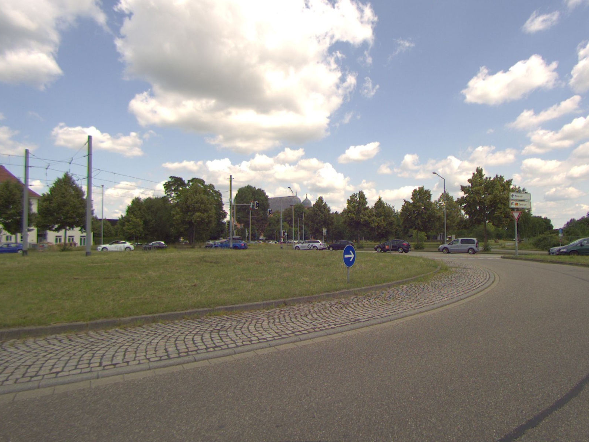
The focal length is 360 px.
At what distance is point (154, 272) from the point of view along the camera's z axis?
1073 centimetres

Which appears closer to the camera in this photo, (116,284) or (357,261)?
(116,284)

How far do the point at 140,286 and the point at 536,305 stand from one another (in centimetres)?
851

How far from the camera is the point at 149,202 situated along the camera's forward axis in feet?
254

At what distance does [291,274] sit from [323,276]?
1021 millimetres

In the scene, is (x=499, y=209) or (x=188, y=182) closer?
(x=499, y=209)

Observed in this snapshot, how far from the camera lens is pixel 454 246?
40261 millimetres

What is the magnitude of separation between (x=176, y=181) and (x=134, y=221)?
1167 centimetres

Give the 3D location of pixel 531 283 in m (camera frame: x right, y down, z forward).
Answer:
(7.04, 1.79, 10.47)

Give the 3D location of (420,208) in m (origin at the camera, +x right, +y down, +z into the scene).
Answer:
(18.28, -1.71, 51.65)

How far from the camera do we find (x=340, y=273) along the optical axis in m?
10.9

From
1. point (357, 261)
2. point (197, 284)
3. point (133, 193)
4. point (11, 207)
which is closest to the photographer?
point (197, 284)

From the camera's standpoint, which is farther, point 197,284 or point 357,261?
point 357,261

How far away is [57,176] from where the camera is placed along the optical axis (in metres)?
59.3

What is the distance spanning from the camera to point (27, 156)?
31765 millimetres

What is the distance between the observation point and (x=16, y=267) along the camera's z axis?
12204mm

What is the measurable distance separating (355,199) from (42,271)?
52.7 meters

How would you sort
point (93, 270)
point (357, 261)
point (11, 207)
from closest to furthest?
point (93, 270)
point (357, 261)
point (11, 207)

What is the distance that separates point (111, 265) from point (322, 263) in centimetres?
757

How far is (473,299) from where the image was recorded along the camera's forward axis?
26.0ft

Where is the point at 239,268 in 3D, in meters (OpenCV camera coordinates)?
(-1.81, 1.53, 12.10)

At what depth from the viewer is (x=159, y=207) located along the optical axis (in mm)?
75762

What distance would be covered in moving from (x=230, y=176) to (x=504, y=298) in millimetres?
38454
